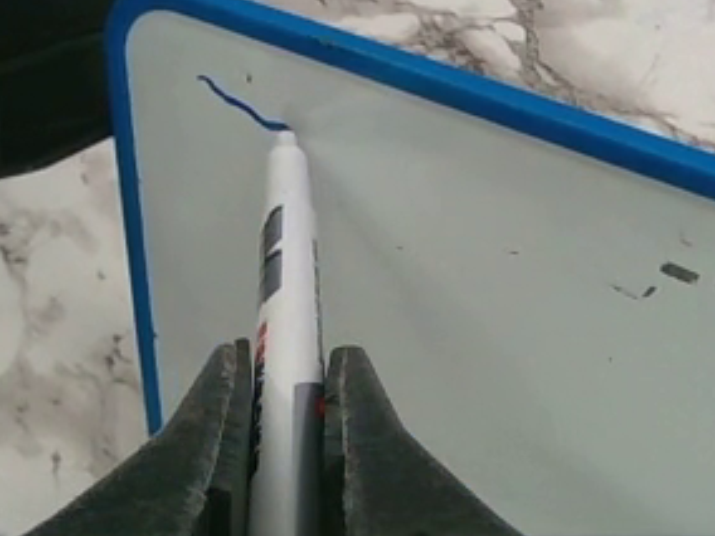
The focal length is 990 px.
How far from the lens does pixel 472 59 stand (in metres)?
0.453

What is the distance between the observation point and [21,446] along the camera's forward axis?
0.388 meters

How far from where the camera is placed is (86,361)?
40.3 cm

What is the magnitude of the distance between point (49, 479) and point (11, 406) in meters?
0.038

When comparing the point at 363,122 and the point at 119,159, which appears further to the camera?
the point at 119,159

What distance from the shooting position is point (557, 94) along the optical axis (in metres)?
0.435

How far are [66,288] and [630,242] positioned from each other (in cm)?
30.7

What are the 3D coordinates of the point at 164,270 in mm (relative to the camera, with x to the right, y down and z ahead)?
(-47, 1, 241)

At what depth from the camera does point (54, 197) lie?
0.449 m

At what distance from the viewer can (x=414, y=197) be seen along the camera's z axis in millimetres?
190

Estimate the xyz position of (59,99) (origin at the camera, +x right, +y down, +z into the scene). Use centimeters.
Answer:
(-6.6, -3.8, 21.8)

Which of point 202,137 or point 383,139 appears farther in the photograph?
point 202,137

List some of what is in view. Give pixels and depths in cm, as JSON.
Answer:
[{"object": "white marker", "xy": [280, 257], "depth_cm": 16.1}]

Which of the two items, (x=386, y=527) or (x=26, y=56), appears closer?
(x=386, y=527)

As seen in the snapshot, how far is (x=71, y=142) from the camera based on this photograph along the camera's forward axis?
0.223 m

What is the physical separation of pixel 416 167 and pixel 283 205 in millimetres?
28

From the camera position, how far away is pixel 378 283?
20.5cm

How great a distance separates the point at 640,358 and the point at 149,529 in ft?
0.386
